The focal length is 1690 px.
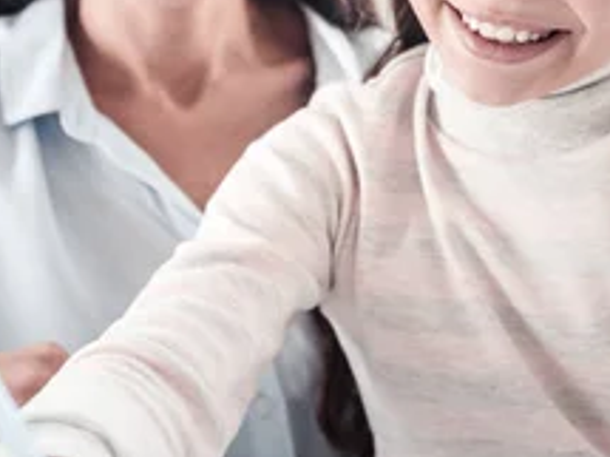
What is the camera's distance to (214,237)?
0.93 metres

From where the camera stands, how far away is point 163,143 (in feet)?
4.24

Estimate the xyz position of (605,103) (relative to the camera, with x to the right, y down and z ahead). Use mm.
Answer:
(160, -67, 901)

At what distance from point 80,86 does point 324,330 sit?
0.94ft

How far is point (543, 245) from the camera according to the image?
0.92 meters

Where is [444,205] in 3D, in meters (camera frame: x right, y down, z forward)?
(0.08, -0.01, 0.94)

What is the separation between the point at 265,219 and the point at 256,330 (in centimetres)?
7

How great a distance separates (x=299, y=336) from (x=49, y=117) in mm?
270

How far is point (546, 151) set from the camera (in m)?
0.92

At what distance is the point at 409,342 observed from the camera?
95 cm

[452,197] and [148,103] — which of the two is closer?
[452,197]

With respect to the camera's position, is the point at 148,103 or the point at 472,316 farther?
the point at 148,103

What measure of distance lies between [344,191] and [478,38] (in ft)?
0.51

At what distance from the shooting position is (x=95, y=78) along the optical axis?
133cm

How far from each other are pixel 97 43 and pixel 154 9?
7cm

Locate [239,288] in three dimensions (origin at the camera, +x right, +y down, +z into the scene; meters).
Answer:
(-0.03, 0.03, 0.89)

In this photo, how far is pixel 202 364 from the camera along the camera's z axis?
85 centimetres

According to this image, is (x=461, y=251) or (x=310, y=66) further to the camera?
(x=310, y=66)

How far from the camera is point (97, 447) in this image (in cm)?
75

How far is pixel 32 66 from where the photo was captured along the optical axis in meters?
1.27

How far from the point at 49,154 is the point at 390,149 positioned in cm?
40
